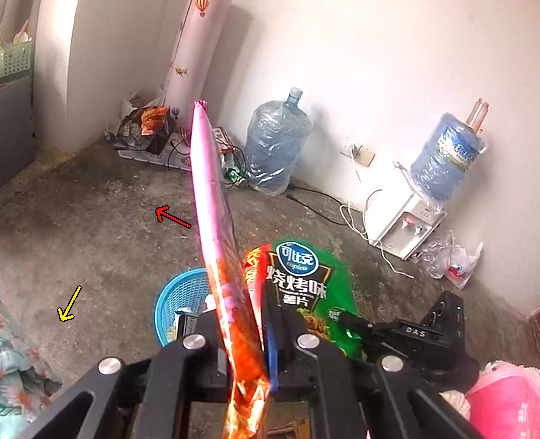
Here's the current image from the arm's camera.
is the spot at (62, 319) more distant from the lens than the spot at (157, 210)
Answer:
no
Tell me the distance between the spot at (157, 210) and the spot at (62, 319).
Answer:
About 52.2 cm.
